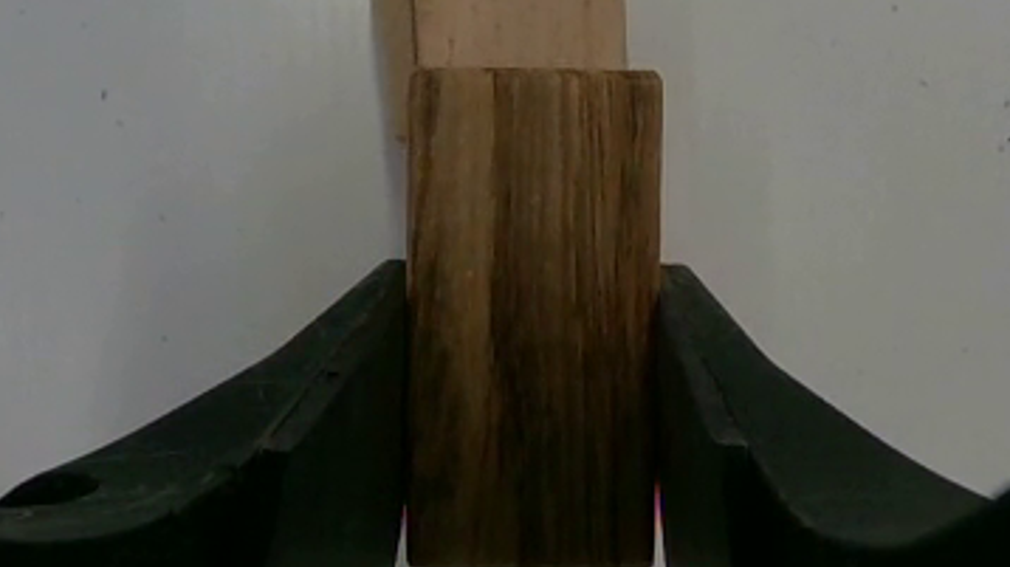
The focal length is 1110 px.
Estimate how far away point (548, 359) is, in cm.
12.9
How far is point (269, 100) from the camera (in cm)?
19.5
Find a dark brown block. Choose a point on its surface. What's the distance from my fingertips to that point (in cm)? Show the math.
Where the fingertips would meet: pixel (534, 289), depth ≈ 14.9 cm
Dark brown block: pixel (531, 162), depth ≈ 12.9 cm
Forward = object depth − fingertip depth = 12.9 − 14.9 = -2.0 cm
Right of the fingertips ≈ 0.0 cm
Down from the fingertips ≈ -1.7 cm
Distance = √(forward² + right² + down²) = √((-2.0)² + 0.0² + (-1.7)²) = 2.6 cm
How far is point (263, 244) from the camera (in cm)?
19.7
